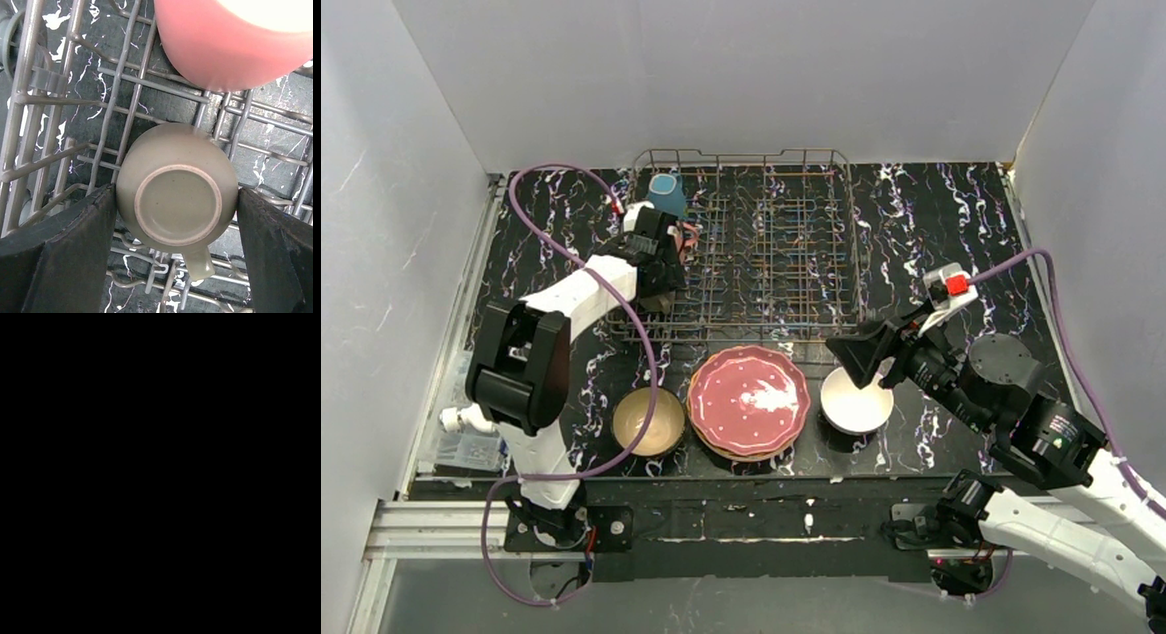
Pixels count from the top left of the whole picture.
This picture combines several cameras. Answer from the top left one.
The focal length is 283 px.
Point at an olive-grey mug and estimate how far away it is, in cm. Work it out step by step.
Location: (176, 203)
Edge pixels: (127, 153), (226, 228)
Apparent size = sqrt((226 - 127)^2 + (228 - 153)^2) = 124 px
Actual size: about 6.0 cm
Depth = focal length * actual size / apparent size = 283 * 6.0 / 124 = 13.7 cm
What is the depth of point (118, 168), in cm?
18.9
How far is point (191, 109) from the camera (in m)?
0.188
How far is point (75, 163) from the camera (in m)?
0.193
